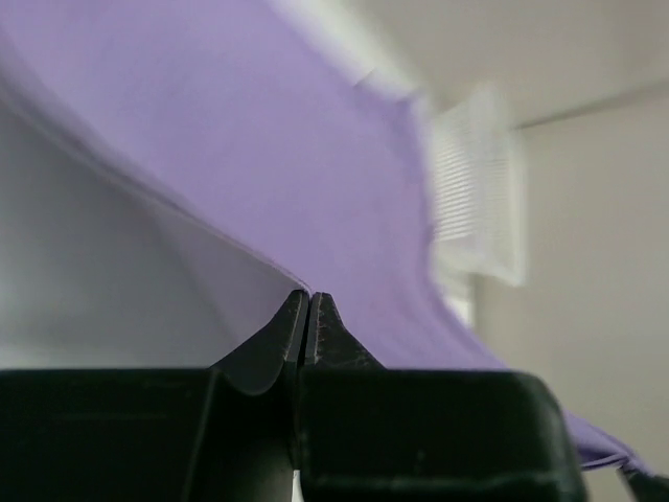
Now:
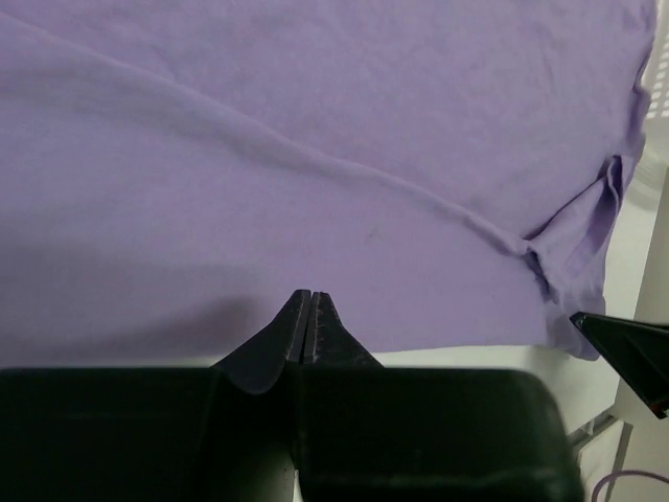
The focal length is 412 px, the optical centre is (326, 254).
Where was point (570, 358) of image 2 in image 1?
hidden
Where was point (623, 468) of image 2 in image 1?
out of view
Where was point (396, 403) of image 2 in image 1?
on the gripper
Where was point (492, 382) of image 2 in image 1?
on the gripper
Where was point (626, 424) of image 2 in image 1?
hidden
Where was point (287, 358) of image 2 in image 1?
on the gripper
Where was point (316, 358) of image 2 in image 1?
on the gripper
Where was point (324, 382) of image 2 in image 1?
on the gripper
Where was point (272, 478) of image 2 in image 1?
on the gripper
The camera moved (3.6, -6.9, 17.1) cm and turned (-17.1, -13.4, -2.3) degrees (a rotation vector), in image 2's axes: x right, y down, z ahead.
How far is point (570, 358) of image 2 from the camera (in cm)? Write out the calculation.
Match in image 1: hidden, so can't triangulate
Estimated depth ≈ 47.1 cm
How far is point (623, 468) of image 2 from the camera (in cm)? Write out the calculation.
Match in image 1: out of view, so can't triangulate
Estimated depth ≈ 68.2 cm
